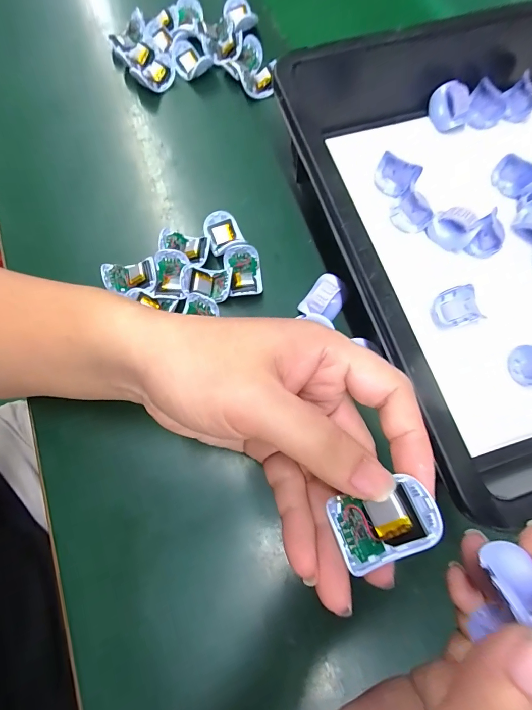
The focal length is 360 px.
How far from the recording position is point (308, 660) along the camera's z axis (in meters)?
0.269

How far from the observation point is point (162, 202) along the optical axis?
13.24 inches

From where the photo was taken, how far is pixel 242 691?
25.9 centimetres

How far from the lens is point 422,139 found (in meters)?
0.372

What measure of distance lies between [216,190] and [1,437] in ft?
1.223

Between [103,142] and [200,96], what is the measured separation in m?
0.112

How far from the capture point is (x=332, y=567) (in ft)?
0.466

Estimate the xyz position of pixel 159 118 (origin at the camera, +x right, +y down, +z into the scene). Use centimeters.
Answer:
(-11.0, -24.3, 36.9)

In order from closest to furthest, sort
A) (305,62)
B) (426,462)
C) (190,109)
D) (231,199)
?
(426,462) < (305,62) < (231,199) < (190,109)

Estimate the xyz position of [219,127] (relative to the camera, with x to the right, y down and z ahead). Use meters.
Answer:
(-0.047, -0.230, 0.364)

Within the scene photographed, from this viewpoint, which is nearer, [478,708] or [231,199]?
[478,708]

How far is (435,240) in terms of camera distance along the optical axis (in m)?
0.314

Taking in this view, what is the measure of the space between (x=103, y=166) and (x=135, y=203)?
6.9 centimetres

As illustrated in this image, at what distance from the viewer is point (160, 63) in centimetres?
37.2

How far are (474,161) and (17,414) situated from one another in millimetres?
626

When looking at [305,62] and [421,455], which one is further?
[305,62]

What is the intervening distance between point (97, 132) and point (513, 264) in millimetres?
425

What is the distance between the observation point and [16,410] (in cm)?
48.0

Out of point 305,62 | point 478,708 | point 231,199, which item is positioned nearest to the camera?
point 478,708

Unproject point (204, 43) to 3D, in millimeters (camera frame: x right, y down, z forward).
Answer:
(-65, -331, 382)

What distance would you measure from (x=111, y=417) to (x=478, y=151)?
0.447m

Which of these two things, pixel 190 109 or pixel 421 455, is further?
pixel 190 109

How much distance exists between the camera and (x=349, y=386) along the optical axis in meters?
0.168
